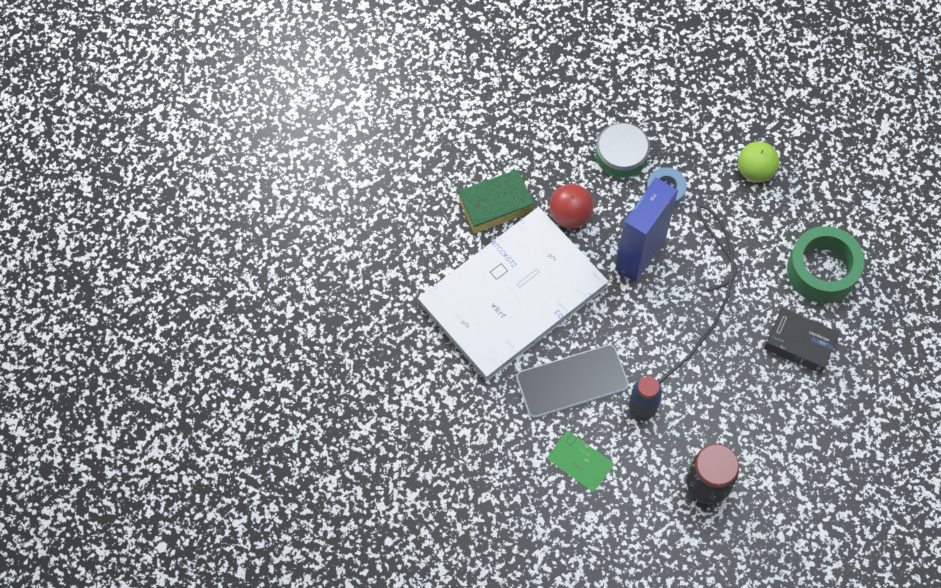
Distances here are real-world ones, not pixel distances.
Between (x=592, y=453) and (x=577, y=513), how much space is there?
94 millimetres

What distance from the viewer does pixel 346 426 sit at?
2216 mm

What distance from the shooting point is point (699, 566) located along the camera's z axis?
2126 millimetres

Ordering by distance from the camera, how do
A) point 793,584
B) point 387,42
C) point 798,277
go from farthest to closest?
1. point 387,42
2. point 798,277
3. point 793,584

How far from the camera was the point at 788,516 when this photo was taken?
2152 mm

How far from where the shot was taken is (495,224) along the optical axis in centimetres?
233.3

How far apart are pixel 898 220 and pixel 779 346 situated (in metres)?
0.305

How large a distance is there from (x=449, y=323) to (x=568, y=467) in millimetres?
282

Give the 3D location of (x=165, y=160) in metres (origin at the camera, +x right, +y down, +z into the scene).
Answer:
(-0.492, -0.215, 2.394)

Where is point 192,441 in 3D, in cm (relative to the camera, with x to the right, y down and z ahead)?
(-41.4, 21.9, 221.2)

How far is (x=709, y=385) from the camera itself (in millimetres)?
2231

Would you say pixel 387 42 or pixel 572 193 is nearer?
pixel 572 193

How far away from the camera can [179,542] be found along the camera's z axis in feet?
7.063

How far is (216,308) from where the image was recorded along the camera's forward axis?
229.3 cm

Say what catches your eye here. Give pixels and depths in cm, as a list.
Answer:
- book (512, 293): 226.9 cm
- can (622, 150): 234.8 cm

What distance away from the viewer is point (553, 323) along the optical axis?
224.9 centimetres

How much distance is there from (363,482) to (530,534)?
0.840 feet
